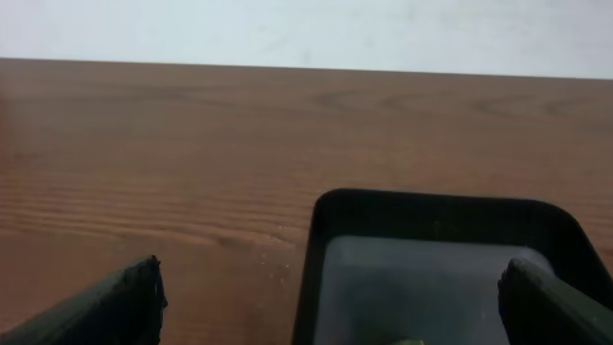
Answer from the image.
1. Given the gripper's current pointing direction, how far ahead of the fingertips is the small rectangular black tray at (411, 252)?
6.7 inches
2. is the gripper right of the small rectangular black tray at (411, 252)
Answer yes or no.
no
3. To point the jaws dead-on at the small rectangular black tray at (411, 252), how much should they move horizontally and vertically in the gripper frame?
2.3 inches to the right, 5.8 inches down
